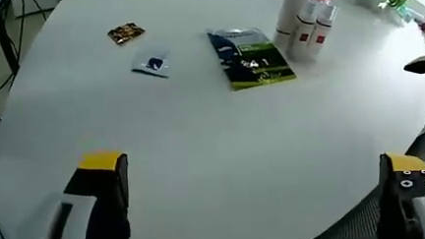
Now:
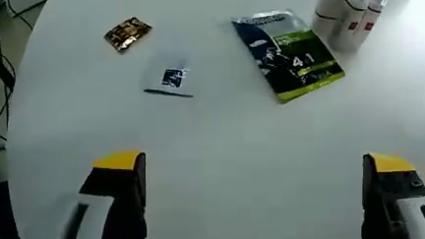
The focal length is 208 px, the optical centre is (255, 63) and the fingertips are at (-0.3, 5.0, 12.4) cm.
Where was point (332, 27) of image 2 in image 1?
[288, 40]
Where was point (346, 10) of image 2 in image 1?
[297, 24]
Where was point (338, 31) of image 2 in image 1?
[292, 43]
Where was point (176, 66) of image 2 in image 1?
[159, 56]
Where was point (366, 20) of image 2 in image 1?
[317, 33]
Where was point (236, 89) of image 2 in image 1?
[202, 78]
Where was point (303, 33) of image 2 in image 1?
[264, 45]
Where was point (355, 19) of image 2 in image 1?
[305, 31]
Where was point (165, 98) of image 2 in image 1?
[147, 78]
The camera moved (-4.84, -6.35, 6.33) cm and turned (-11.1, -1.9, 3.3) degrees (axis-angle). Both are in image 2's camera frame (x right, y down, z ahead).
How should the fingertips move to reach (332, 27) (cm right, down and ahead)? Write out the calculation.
In image 1: (288, 40)
Lens distortion: too large to triangulate
Depth by eye ~ 30.5 cm
Right of the camera ~ 12.0 cm
Down from the camera ~ -5.7 cm
Offset = (right, down, depth) - fingertips = (12.0, -5.7, 30.5) - (-0.3, 5.0, 12.4) = (12.3, -10.7, 18.1) cm
Between the fingers? no
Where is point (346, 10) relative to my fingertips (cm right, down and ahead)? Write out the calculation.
In image 1: (297, 24)
Lens distortion: too large to triangulate
Depth by eye ~ 26.3 cm
Right of the camera ~ 12.8 cm
Down from the camera ~ -7.4 cm
Offset = (right, down, depth) - fingertips = (12.8, -7.4, 26.3) - (-0.3, 5.0, 12.4) = (13.1, -12.4, 13.9) cm
Between the fingers? no
